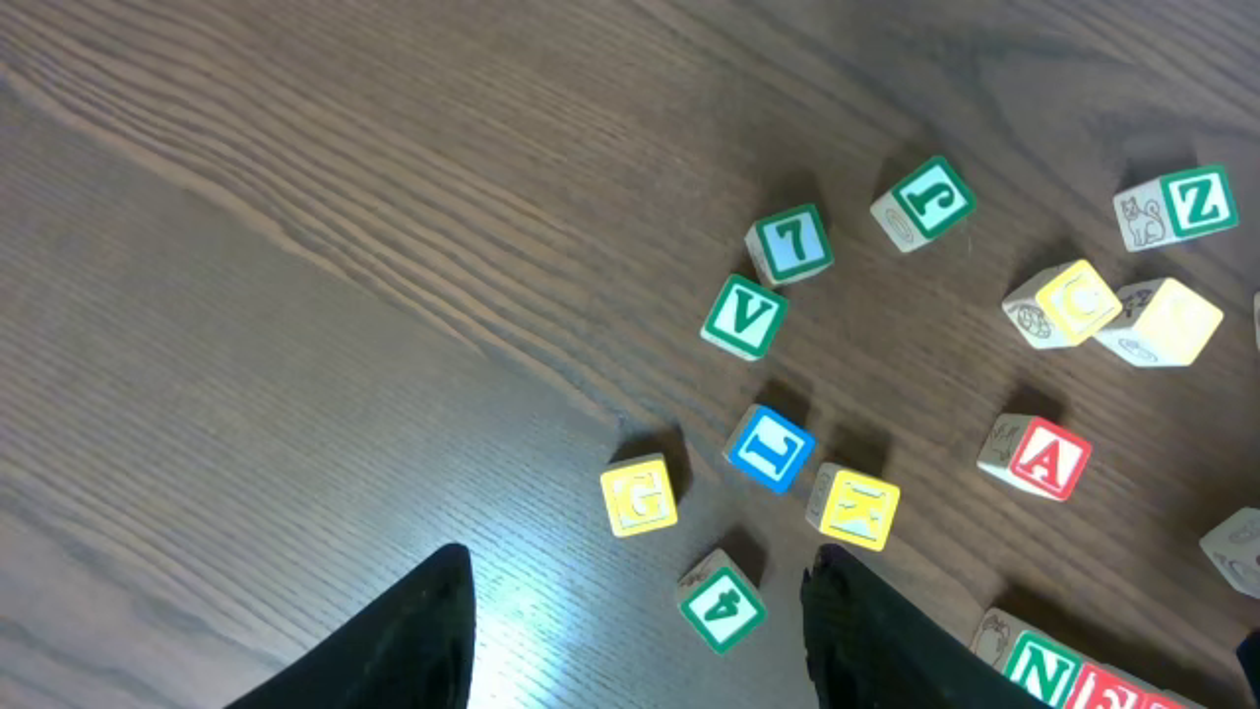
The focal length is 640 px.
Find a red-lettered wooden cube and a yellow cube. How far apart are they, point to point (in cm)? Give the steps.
Red-lettered wooden cube: pixel (1034, 453), depth ≈ 28.6 cm
Yellow cube: pixel (640, 505), depth ≈ 29.1 cm
Gap in the image plane ≈ 17.9 cm
Depth gap = 29.1 − 28.6 = 0.5 cm
Straight-line distance = √(gap in the image plane² + depth gap²) = √(17.9² + 0.5²) = 17.9 cm
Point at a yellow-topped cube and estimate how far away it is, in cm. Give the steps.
Pixel: (1156, 335)
Edges: (1132, 362), (1184, 285)
Size in pixels = √((1184 − 1132)² + (362 − 285)²) = 93 px
Real size ≈ 4.0 cm
Distance from the camera = focal length × real size / size in pixels = 640 × 4.0 / 93 = 27.5 cm
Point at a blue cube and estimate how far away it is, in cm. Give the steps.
Pixel: (772, 444)
Edges: (736, 427), (801, 469)
Size in pixels = √((801 − 736)² + (469 − 427)²) = 77 px
Real size ≈ 3.5 cm
Distance from the camera = focal length × real size / size in pixels = 640 × 3.5 / 77 = 29.1 cm
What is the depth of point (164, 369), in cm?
33.3
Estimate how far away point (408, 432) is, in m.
0.327
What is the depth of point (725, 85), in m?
0.329
